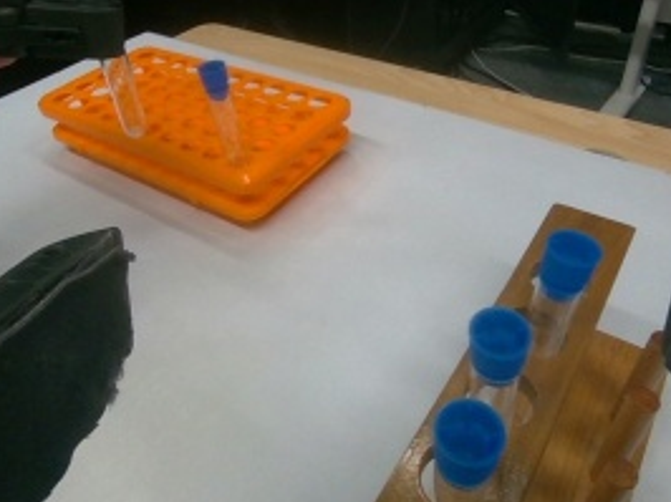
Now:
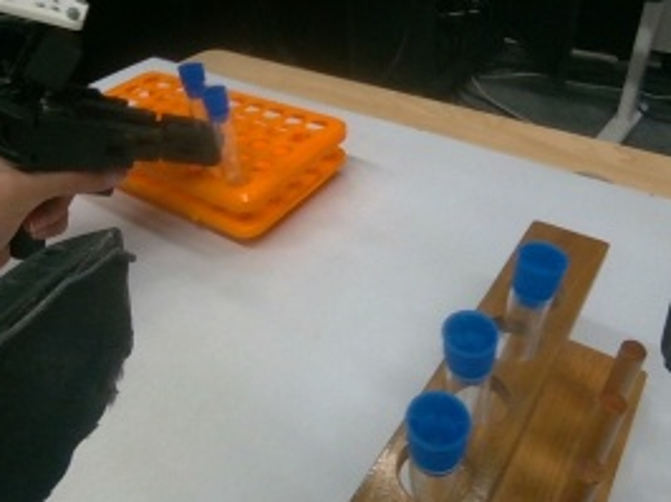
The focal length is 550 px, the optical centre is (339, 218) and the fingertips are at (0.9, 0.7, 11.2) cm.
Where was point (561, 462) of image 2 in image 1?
[583, 456]
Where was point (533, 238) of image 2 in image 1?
[558, 224]
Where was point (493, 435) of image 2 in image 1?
[520, 438]
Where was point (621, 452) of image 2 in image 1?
[645, 446]
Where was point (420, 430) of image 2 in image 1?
[450, 442]
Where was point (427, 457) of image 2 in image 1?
[457, 471]
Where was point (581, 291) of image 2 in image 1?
[608, 280]
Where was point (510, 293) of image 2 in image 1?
[536, 284]
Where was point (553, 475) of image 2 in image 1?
[575, 470]
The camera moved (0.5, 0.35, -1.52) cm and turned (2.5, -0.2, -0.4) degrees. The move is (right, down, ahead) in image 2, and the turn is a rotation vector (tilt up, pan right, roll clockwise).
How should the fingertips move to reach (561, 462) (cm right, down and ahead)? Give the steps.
Match in image 1: (583, 456)
Lens distortion: small
With the camera's turn undone = (583, 456) rotated by (-2.5, 0.2, 0.4) degrees = (588, 487)
Shift in x = 588 - 561 = 27 px
Pixels from centre = 588 - 339 = 249 px
Depth = (focal length * move right - pixels from centre * move ahead) / shift = (550 * 0.5 - 249 * (-1.52)) / 27 = (275 - (-378.48)) / 27 = 653.48 / 27 = 24.2 cm
Right of the camera ~ 9.8 cm
Down from the camera ~ 10.9 cm
From the fingertips = (right, down, depth) - fingertips = (9.8, 10.9, 24.2) - (0.9, 0.7, 11.2) = (8.9, 10.2, 13.0) cm
Would closing now pinch that exact spot? no
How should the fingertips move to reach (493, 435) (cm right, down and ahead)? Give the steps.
Match in image 1: (520, 438)
Lens distortion: small
With the camera's turn undone = (520, 438) rotated by (-2.5, 0.2, 0.4) degrees = (524, 468)
Shift in y = 468 - 435 = 33 px
Pixels from centre = 468 - 218 = 250 px
Depth = (focal length * move down - pixels from centre * move ahead) / shift = (550 * 0.35 - 250 * (-1.52)) / 33 = (192.5 - (-380)) / 33 = 572.5 / 33 = 17.3 cm
Right of the camera = (x - centre x) * depth / focal length = (493 - 339) * 17.3 / 550 = 4.8 cm
Down from the camera = (y - centre y) * depth / focal length = (435 - 218) * 17.3 / 550 = 6.8 cm
From the fingertips = (right, down, depth) - fingertips = (4.8, 6.8, 17.3) - (0.9, 0.7, 11.2) = (3.9, 6.1, 6.1) cm
Would closing now pinch that exact spot? no
